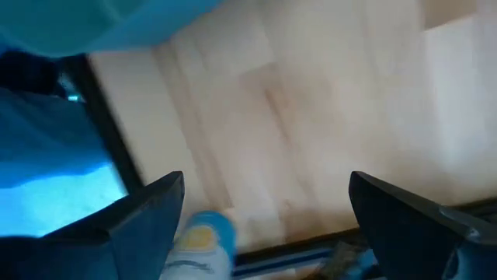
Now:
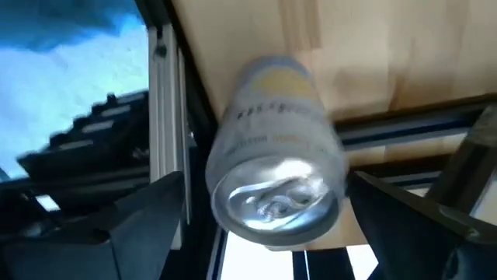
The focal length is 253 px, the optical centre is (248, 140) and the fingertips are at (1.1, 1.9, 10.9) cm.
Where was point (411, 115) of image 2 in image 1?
[297, 247]
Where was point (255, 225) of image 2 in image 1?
out of view
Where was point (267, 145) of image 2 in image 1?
out of view
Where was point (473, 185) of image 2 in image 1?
out of view
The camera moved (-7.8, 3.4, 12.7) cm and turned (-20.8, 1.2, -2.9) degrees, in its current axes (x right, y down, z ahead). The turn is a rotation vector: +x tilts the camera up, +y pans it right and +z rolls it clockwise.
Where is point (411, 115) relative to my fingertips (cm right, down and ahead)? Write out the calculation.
In image 1: (297, 247)
Lens distortion: small
Without the rotation = (297, 247) rotated by (20.8, -1.2, 2.9) degrees = (285, 151)
Shift in x = 285 - 411 = -126 px
Pixels from centre = 285 - 248 = 37 px
Depth = (focal length * move right - pixels from centre * move ahead) / shift = (253 * (-7.8) - 37 * 12.7) / (-126) = (-1973.4 - 469.9) / (-126) = -2443.3 / (-126) = 19.4 cm
Right of the camera = (x - centre x) * depth / focal length = (411 - 248) * 19.4 / 253 = 12.5 cm
Down from the camera = (y - centre y) * depth / focal length = (115 - 140) * 19.4 / 253 = -1.9 cm
Offset = (right, down, depth) - fingertips = (12.5, -1.9, 19.4) - (1.1, 1.9, 10.9) = (11.4, -3.8, 8.5) cm
Between the fingers? no
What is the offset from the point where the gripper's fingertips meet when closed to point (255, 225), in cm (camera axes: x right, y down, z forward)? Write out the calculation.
In image 1: out of view, so can't triangulate
Depth by eye ~ 11.6 cm
Right of the camera = (x - centre x) * depth / focal length = (255 - 248) * 11.6 / 253 = 0.3 cm
Down from the camera = (y - centre y) * depth / focal length = (225 - 140) * 11.6 / 253 = 3.9 cm
Offset = (right, down, depth) - fingertips = (0.3, 3.9, 11.6) - (1.1, 1.9, 10.9) = (-0.8, 2.0, 0.7) cm
Between the fingers? no
